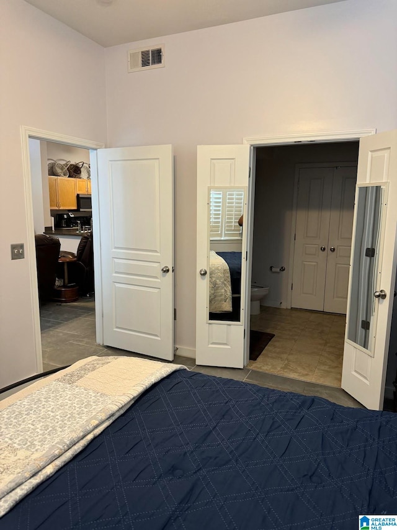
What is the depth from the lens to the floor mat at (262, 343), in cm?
419.9
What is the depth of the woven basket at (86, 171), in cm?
818.0
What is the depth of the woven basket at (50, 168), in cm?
744.9
